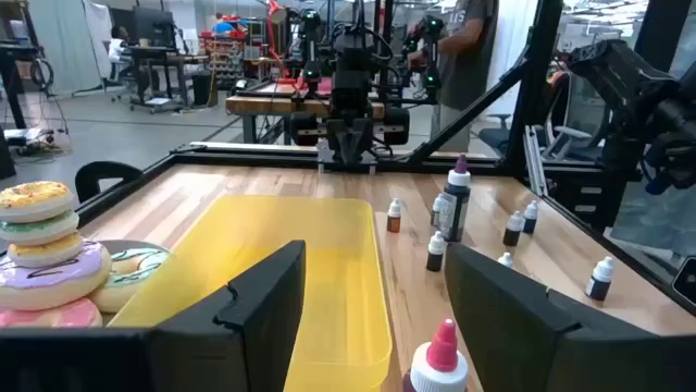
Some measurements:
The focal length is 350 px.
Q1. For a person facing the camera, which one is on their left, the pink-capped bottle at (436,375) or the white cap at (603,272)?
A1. The white cap

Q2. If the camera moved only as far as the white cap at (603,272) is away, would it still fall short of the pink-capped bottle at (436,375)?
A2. No

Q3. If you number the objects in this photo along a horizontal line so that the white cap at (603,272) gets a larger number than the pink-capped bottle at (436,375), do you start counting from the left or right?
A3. Left

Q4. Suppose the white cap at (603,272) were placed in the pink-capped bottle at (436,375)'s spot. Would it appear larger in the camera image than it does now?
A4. Yes

